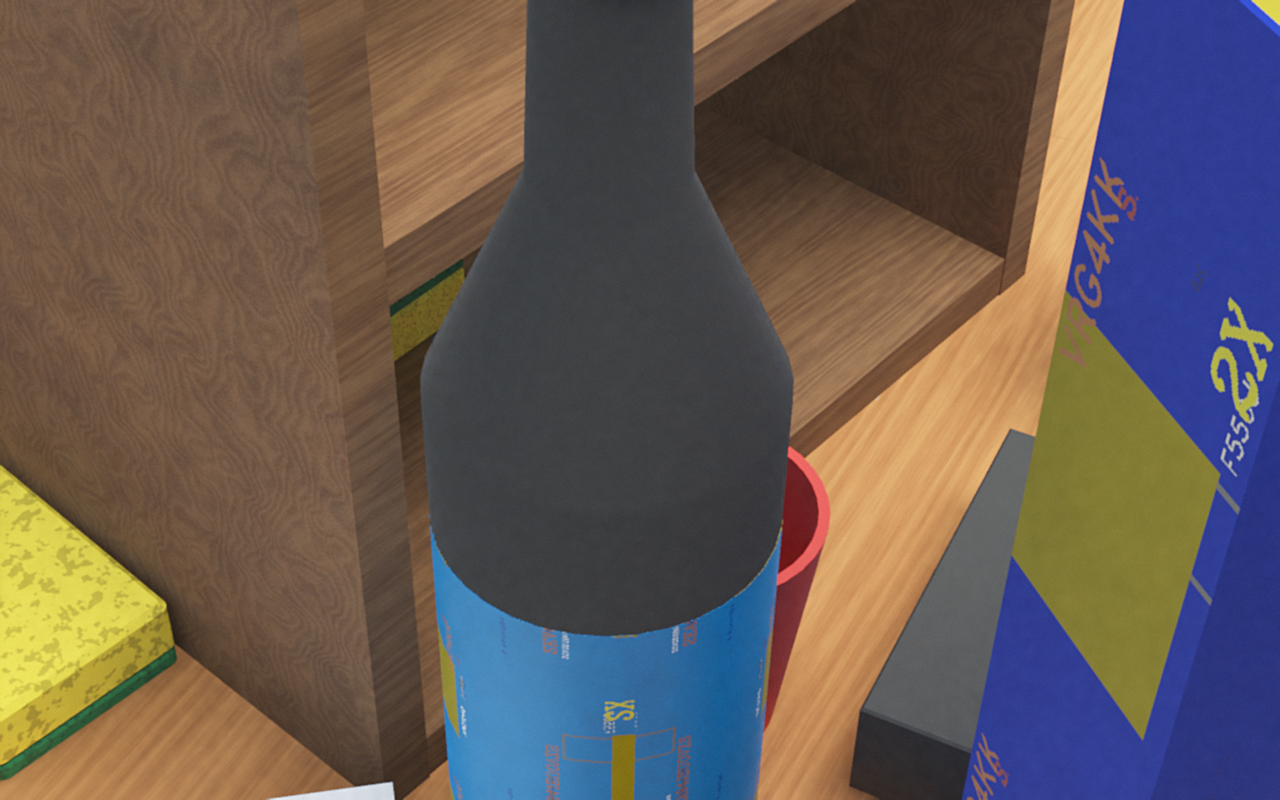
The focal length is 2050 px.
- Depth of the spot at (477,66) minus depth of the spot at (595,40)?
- 15.2 centimetres
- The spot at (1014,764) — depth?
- 42.5 centimetres
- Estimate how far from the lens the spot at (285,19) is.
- 39.5 centimetres
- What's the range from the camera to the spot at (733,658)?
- 43.7 centimetres
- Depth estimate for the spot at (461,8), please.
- 51.8 centimetres
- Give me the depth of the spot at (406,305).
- 66.4 centimetres
